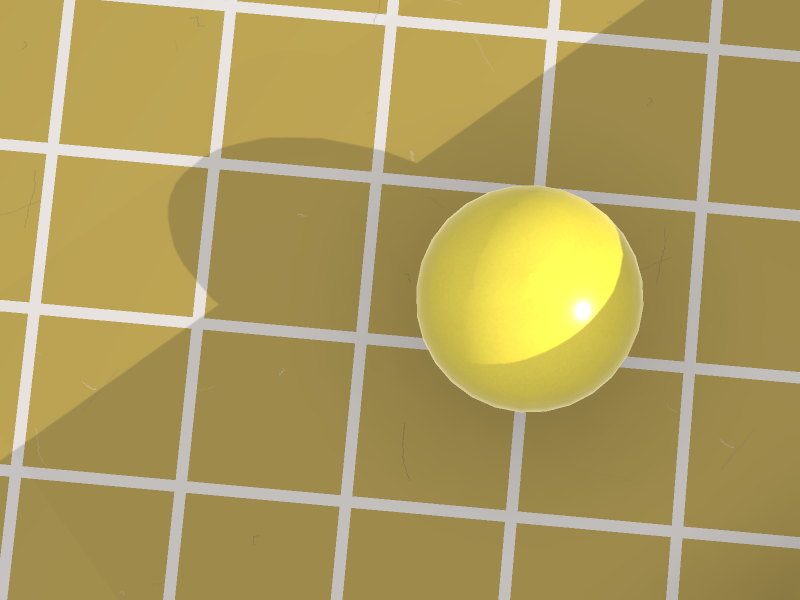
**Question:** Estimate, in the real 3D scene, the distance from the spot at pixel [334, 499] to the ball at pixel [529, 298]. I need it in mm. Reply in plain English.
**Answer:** roughly 85mm

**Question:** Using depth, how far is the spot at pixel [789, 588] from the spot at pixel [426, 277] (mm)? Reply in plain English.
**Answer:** approx 125mm

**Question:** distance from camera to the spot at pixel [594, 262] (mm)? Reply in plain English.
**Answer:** About 721mm.

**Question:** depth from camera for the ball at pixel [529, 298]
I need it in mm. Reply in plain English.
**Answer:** It's about 716mm away.

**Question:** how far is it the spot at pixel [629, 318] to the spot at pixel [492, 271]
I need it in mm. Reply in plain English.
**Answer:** Close to 38mm.

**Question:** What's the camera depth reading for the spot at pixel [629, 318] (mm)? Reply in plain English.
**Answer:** The depth is 730mm.

